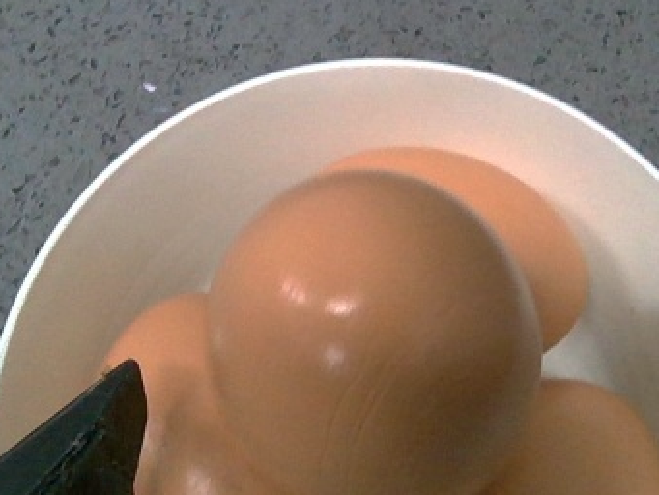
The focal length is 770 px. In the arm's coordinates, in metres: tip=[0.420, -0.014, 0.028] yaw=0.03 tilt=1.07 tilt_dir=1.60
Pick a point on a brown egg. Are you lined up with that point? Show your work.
Brown egg: at (373, 364)
Spot straight below the gripper: (442, 384)
Error right in the picture ≈ -0.009 m
Error up in the picture ≈ -0.006 m (measured in the arm's xy plane; from this camera angle, the point appears above the landing spot)
Picture right, in the arm's axes = (cos(yaw), sin(yaw)) = (cos(0.03), sin(0.03)) = (1.000, 0.030)
Picture up, in the arm's axes = (-sin(yaw), cos(yaw)) = (-0.030, 1.000)
Move = error right × picture right + error up × picture up = -0.009 × (1.000, 0.030) + (-0.006) × (-0.030, 1.000) = (-0.009, -0.006) m
Goal = tip + move = (0.420, -0.014) + (-0.009, -0.006) = (0.411, -0.020) m
Length of the move = √((-0.009)² + (-0.006)²) = 0.011 m
Lined up (within 0.02 m)? 0.011 < 0.02, so yes
